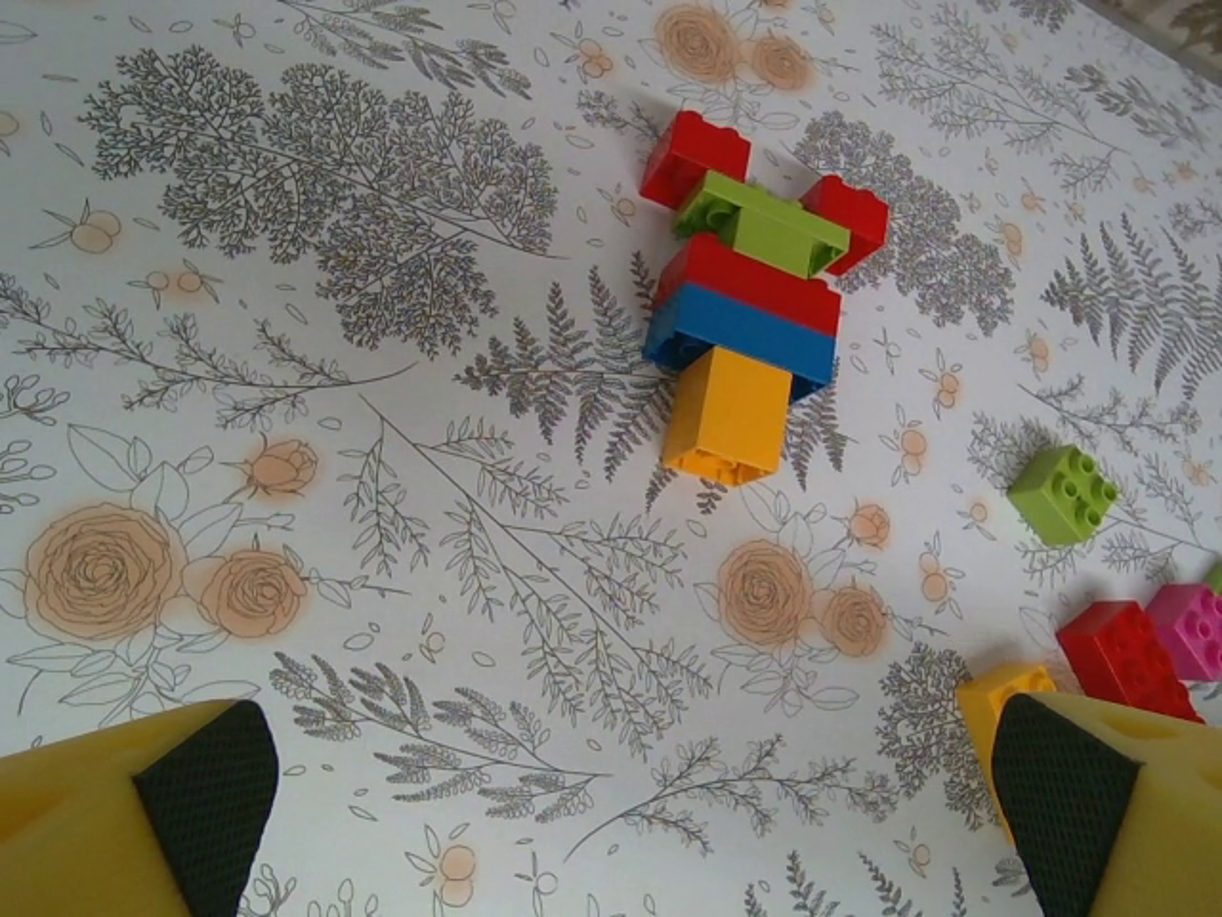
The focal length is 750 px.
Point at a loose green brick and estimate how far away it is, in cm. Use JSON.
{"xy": [1064, 491], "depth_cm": 31.0}
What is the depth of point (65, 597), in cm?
21.0
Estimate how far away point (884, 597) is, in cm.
29.9
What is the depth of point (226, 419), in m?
0.233
